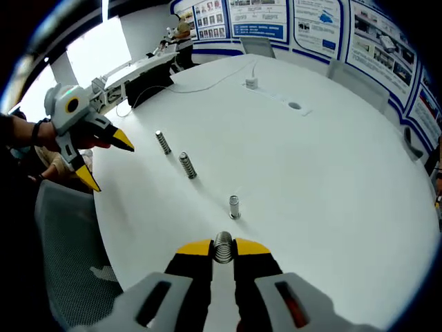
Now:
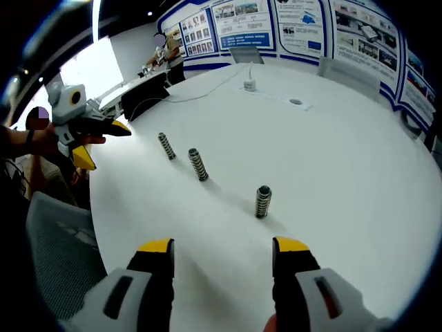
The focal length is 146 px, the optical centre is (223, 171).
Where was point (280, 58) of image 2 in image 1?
[292, 52]
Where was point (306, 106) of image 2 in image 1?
[305, 112]
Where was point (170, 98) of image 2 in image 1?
[173, 87]
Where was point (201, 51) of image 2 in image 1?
[212, 36]
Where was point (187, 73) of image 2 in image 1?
[196, 57]
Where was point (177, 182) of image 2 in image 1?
[170, 177]
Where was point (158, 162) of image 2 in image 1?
[154, 156]
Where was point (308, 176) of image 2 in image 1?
[287, 186]
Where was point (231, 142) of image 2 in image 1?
[222, 144]
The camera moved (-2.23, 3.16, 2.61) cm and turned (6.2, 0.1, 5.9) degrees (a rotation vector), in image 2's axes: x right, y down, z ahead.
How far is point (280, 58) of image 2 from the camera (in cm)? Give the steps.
In image 1: (292, 52)
Lens distortion: too large to triangulate
Depth by eye ~ 153.1 cm
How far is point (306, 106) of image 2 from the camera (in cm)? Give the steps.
In image 1: (305, 112)
Lens distortion: too large to triangulate
Depth by eye ~ 34.0 cm
